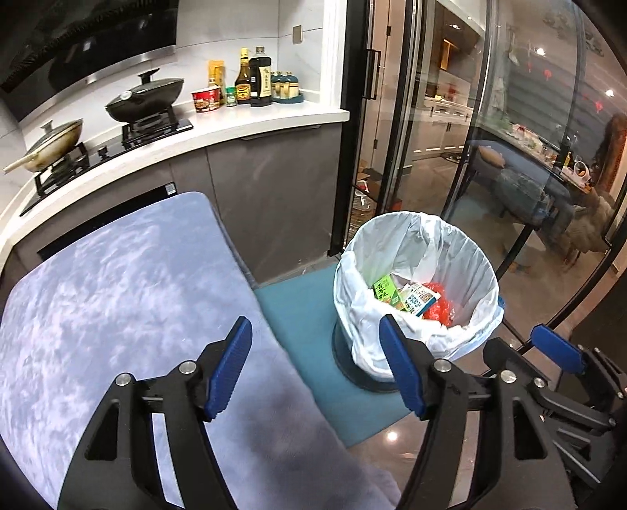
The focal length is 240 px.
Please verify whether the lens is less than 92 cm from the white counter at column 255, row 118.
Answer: yep
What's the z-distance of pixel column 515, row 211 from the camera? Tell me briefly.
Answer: It's about 45.5 cm away.
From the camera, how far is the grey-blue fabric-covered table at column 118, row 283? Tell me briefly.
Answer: About 27.2 cm from the camera.
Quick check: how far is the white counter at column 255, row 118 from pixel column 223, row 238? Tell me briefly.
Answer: It's about 52.5 cm.
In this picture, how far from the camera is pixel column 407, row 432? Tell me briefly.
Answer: Approximately 68.9 cm.
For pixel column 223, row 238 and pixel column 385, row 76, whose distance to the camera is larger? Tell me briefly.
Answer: Pixel column 385, row 76 is further away.
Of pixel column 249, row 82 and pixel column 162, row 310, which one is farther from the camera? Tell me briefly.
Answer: Pixel column 249, row 82, it's more distant.
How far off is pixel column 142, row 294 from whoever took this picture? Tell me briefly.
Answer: It's roughly 26.4 cm from the lens.
